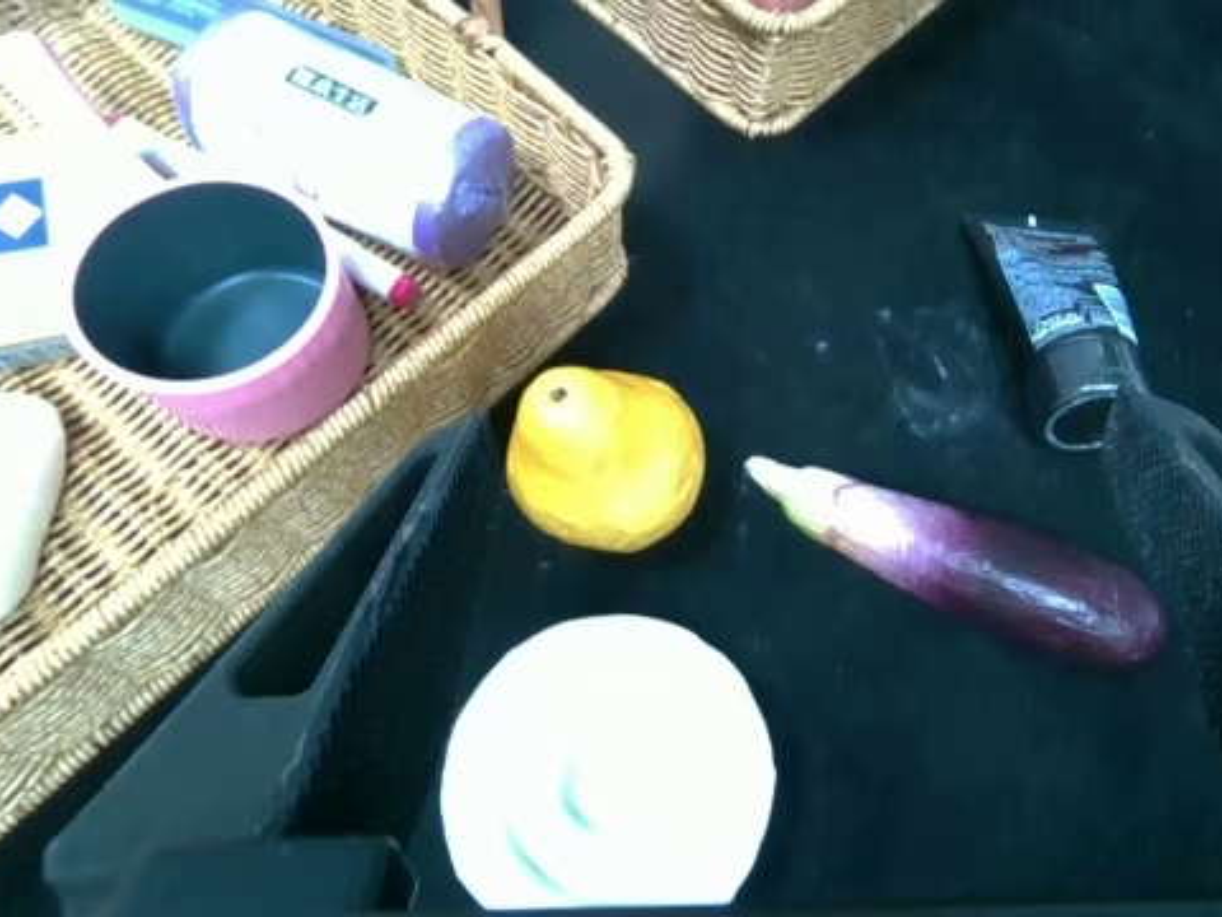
Input: With the camera turning rightward, would whatever is at the centre of the current view leave the shot earlier or later than the eggplant?
Output: Earlier
Input: If this shot were displayed mirrored, like a selfie preview, is the white soap bar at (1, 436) on the right or left of the black squeeze tube?
Output: Right
Input: A graduated filter darkens the photo progressively toward its bottom edge. Which of the eggplant or the white soap bar gets darkened more?
Output: The eggplant
Input: If this camera image were flipped horizontally once, which side of the eggplant would the white soap bar be on: left or right?
Output: Right
Input: Turning the picture 90 degrees anticlockwise into portrait, which half would hold the black squeeze tube, the bottom or top?
Output: Top
